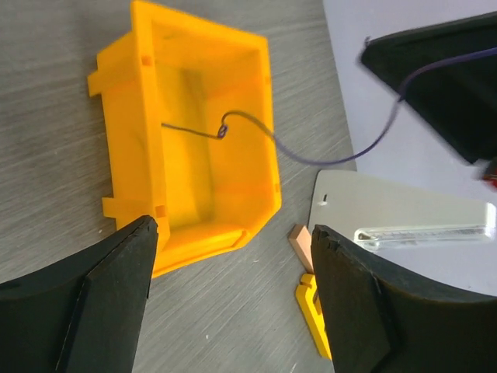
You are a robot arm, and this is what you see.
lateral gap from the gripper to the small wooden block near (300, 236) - 80 mm to the right
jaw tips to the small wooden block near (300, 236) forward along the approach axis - 141 mm
